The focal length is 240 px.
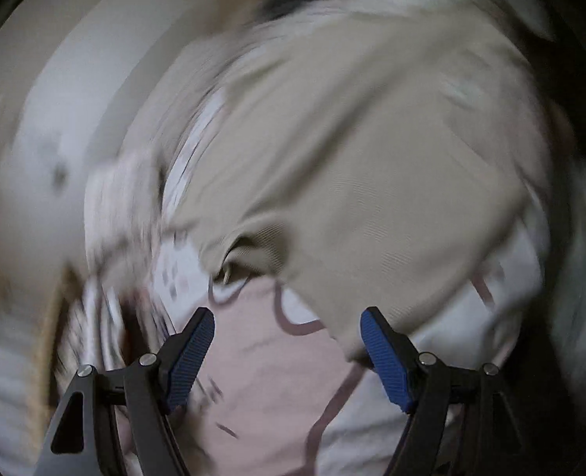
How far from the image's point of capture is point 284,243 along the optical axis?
22.4cm

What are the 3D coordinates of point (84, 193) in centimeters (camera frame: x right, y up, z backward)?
(-70.1, 16.2, -57.5)

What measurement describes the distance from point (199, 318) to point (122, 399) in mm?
52

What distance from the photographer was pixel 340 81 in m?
0.248

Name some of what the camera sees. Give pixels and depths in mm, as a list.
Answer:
- beige waffle-knit garment [366,183]: 187 mm

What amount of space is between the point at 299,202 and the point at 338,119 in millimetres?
101

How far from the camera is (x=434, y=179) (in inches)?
5.92

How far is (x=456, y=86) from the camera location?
150 millimetres

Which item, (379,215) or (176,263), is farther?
(176,263)

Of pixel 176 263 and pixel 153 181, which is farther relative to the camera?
pixel 153 181

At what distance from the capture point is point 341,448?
11.2cm

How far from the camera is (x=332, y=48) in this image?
28.9 centimetres

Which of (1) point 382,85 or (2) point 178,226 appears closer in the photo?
(1) point 382,85

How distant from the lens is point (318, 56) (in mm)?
304

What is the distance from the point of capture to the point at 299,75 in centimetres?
31.6

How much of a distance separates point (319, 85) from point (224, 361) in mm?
351

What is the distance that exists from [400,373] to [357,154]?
0.593ft

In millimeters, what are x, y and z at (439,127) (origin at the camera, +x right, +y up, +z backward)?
(121, 92, -156)
